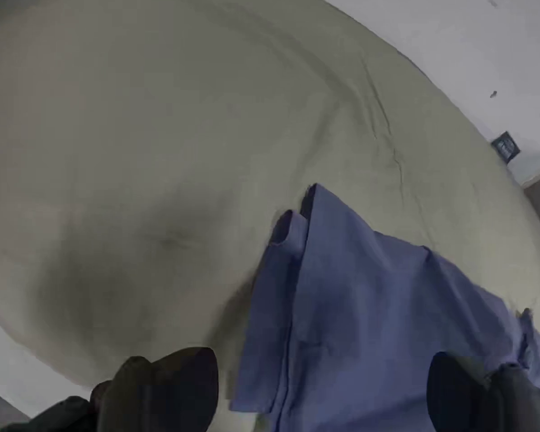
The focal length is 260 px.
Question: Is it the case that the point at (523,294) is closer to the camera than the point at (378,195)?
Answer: nope

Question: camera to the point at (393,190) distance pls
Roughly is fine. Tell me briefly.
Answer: It's about 278 millimetres away.

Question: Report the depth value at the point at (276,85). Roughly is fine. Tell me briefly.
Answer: 275 millimetres.

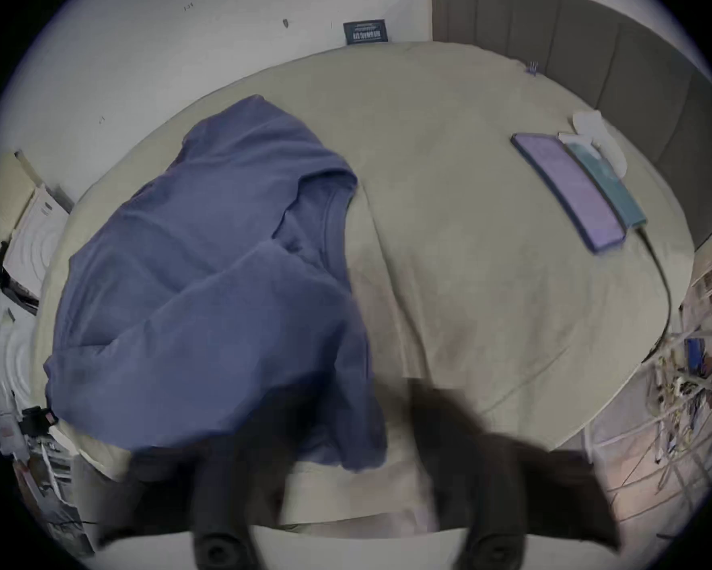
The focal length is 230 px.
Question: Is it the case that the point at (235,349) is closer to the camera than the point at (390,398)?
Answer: nope

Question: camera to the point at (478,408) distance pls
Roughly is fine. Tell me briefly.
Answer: It's about 109 millimetres away.

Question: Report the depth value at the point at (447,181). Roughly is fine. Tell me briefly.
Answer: 173 millimetres.

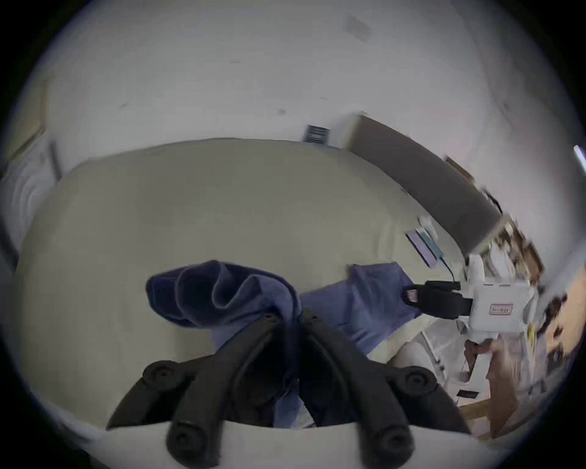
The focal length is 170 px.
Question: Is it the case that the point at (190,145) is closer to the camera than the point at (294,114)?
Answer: yep

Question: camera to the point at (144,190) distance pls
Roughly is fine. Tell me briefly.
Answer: It's about 412 millimetres away.

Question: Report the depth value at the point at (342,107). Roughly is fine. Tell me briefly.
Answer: 1014 millimetres.

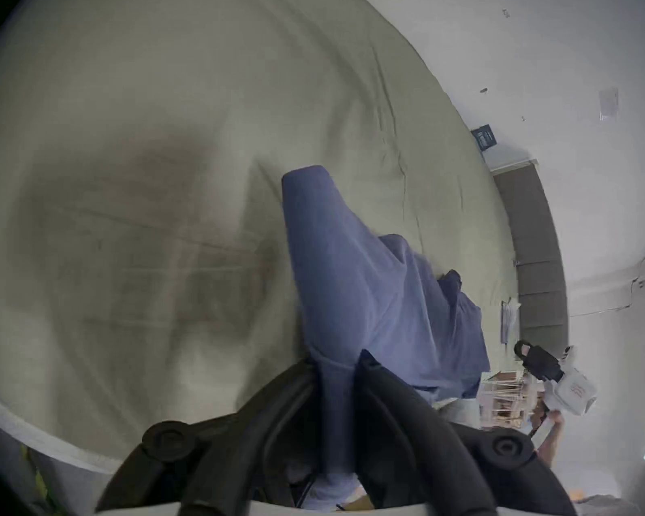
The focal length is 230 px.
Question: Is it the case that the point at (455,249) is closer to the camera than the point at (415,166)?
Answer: nope

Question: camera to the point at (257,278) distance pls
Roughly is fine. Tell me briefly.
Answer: It's about 146 millimetres away.

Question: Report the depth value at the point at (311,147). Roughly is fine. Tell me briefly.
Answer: 187 millimetres.

